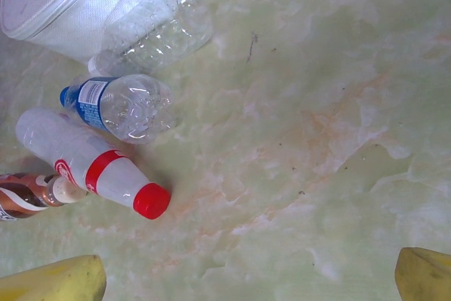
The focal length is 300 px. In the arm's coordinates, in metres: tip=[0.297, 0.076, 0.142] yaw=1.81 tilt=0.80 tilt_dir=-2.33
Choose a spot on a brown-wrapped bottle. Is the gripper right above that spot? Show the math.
Brown-wrapped bottle: pixel (27, 193)
Where the gripper would land: (340, 237)
Gap right in the picture ≈ -0.329 m
Gap up in the picture ≈ 0.044 m
Picture right, in the arm's axes = (cos(yaw), sin(yaw)) = (cos(1.81), sin(1.81)) = (-0.237, 0.972)
Picture up, in the arm's axes = (-sin(yaw), cos(yaw)) = (-0.972, -0.237)
Move = gap right · picture right + gap up · picture up = -0.329 · (-0.237, 0.972) + 0.044 · (-0.972, -0.237) = (0.035, -0.330) m
New position = tip + move = (0.297, 0.076) + (0.035, -0.330) = (0.332, -0.254) m
Length of the move = √(0.035² + (-0.330)²) = 0.332 m
Lined up (within 0.02 m)? 0.332 ≥ 0.02, so no
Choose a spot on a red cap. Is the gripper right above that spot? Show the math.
Red cap: pixel (152, 200)
Where the gripper would land: (340, 237)
Gap right in the picture ≈ -0.154 m
Gap up in the picture ≈ 0.031 m
Picture right, in the arm's axes = (cos(yaw), sin(yaw)) = (cos(1.81), sin(1.81)) = (-0.237, 0.972)
Picture up, in the arm's axes = (-sin(yaw), cos(yaw)) = (-0.972, -0.237)
Move = gap right · picture right + gap up · picture up = -0.154 · (-0.237, 0.972) + 0.031 · (-0.972, -0.237) = (0.006, -0.157) m
New position = tip + move = (0.297, 0.076) + (0.006, -0.157) = (0.303, -0.081) m
Length of the move = √(0.006² + (-0.157)²) = 0.157 m
Lined up (within 0.02 m)? 0.157 ≥ 0.02, so no
